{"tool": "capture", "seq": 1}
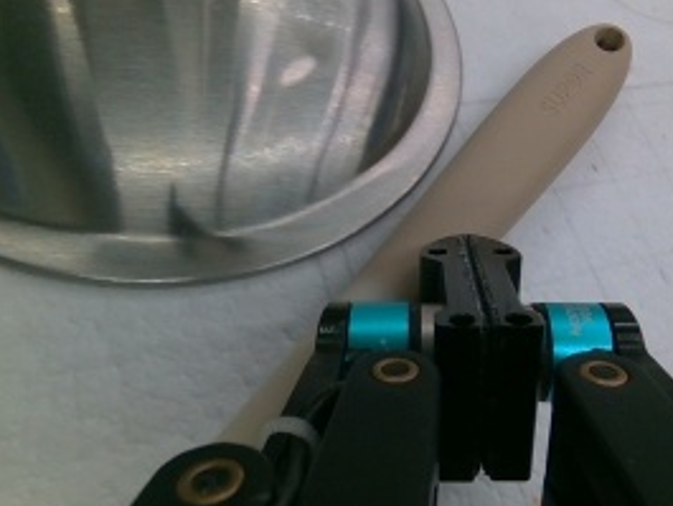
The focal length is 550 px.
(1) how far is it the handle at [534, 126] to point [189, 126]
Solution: 8 cm.
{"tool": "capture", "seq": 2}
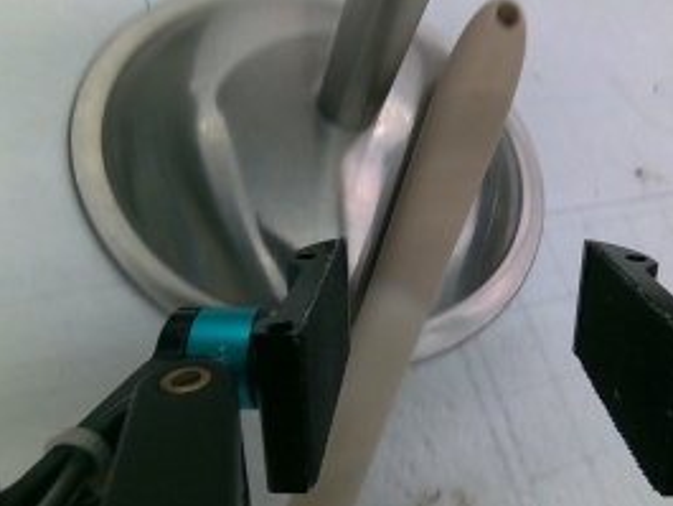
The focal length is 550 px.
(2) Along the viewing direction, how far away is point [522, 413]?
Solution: 15 cm.
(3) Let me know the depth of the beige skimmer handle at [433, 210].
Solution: 15 cm.
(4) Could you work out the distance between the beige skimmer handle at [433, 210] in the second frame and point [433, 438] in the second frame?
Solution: 6 cm.
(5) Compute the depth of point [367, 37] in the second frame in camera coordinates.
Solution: 13 cm.
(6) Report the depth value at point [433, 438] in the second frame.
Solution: 14 cm.
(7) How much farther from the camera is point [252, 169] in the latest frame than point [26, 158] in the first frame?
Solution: 5 cm.
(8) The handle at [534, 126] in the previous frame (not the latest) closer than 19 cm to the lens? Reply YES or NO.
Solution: YES.
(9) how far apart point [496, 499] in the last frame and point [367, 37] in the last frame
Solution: 12 cm.
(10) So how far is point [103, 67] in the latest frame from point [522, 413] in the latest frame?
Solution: 16 cm.
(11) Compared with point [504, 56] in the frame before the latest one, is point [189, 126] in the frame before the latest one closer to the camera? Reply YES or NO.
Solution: YES.
